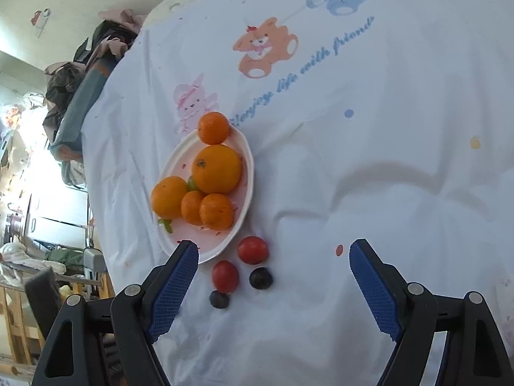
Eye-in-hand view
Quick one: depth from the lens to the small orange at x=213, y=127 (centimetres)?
roughly 27.3 centimetres
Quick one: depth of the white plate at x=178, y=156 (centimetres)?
roughly 35.4 centimetres
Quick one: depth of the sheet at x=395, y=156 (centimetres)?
roughly 18.6 centimetres
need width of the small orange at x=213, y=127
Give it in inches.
roughly 1.7 inches
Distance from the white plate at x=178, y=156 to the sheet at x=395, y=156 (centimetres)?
roughly 31.4 centimetres
